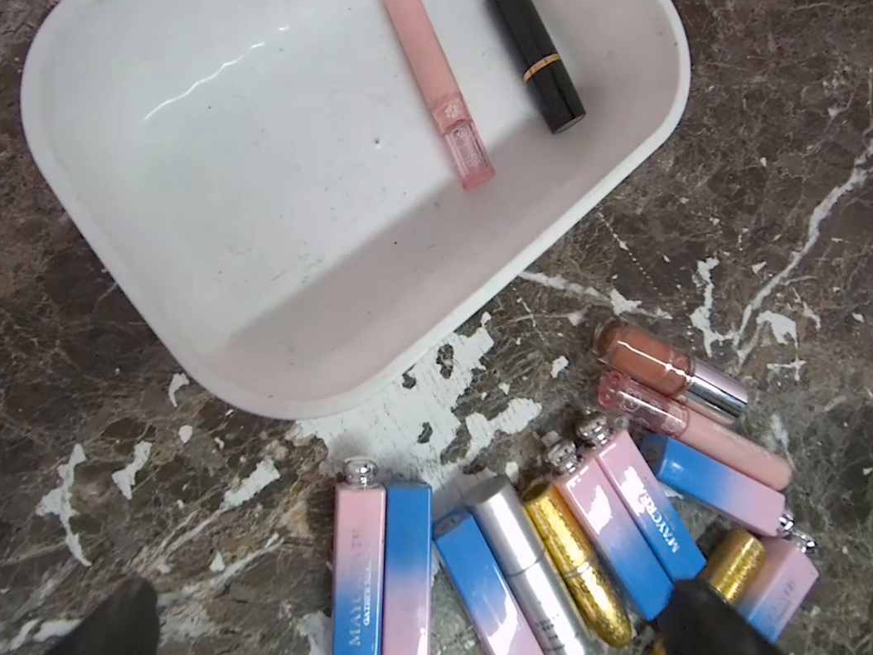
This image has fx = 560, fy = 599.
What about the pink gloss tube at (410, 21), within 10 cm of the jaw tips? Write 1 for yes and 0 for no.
0

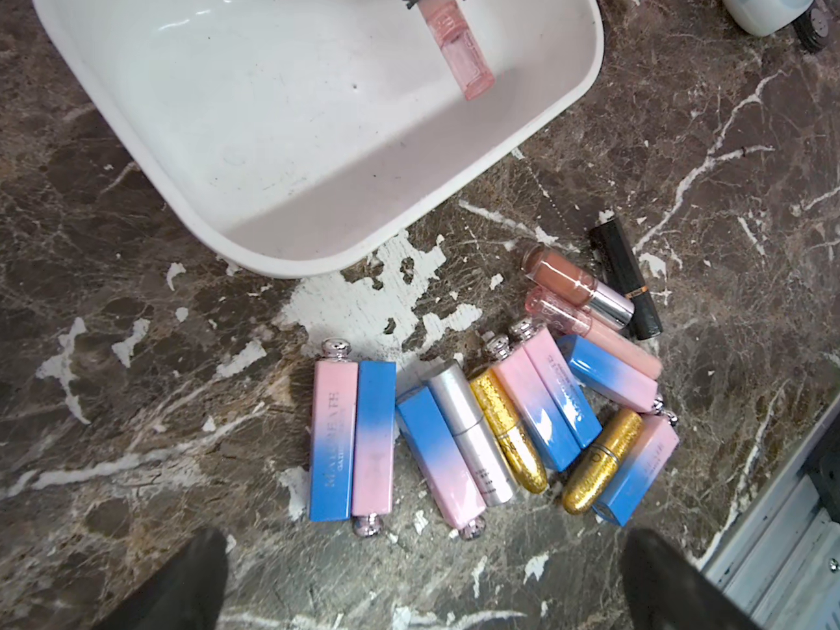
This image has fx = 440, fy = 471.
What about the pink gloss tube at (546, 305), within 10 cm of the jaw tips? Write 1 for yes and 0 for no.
0

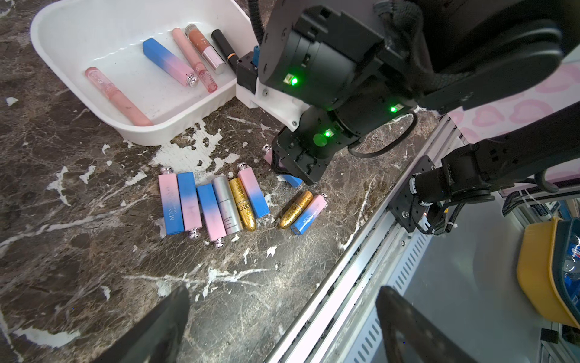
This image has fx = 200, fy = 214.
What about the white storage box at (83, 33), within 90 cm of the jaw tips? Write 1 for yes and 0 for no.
1

